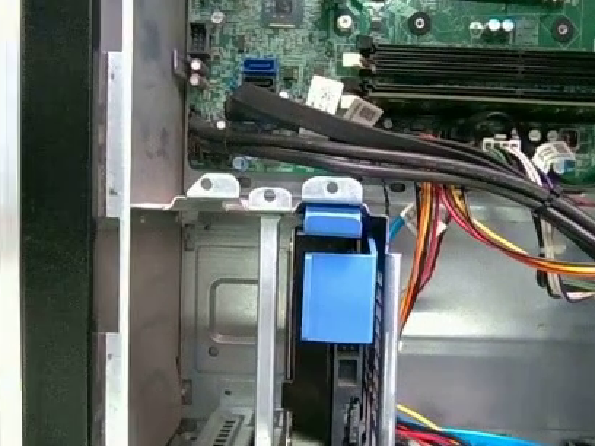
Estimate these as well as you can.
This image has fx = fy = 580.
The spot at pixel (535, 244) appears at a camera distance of 0.318 m.
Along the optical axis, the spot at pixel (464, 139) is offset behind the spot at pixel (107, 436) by 0.120 m.
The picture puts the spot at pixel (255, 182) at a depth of 0.316 m.
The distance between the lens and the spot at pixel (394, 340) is 0.177 m.
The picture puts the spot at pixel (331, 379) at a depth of 0.172 m.
